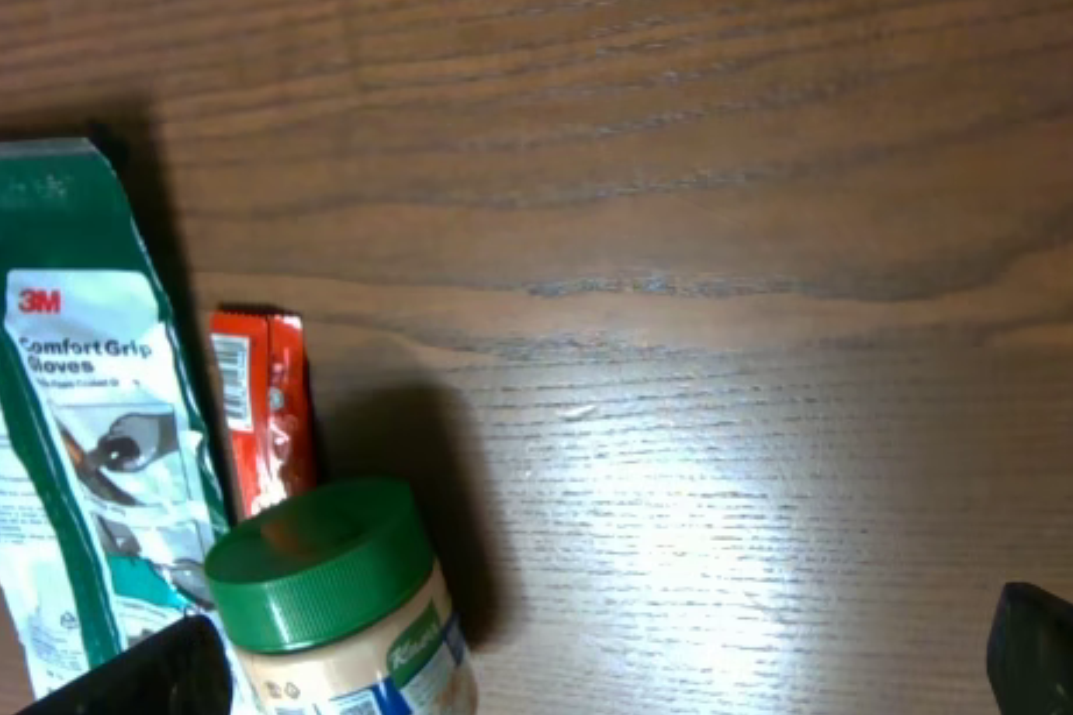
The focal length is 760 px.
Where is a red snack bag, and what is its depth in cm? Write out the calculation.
Location: (257, 336)
Edge pixels: (223, 415), (309, 403)
Span in the image = √((309 − 223)² + (415 − 403)²) = 87 px
Real span ≈ 3.1 cm
Depth = focal length × real span ÷ span in the image = 760 × 3.1 ÷ 87 = 27.1 cm
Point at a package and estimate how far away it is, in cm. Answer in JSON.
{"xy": [8, 252], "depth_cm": 25.5}
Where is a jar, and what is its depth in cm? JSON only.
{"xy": [324, 571], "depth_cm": 21.1}
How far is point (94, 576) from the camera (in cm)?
30.3
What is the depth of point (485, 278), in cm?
22.6
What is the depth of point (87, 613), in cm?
31.2
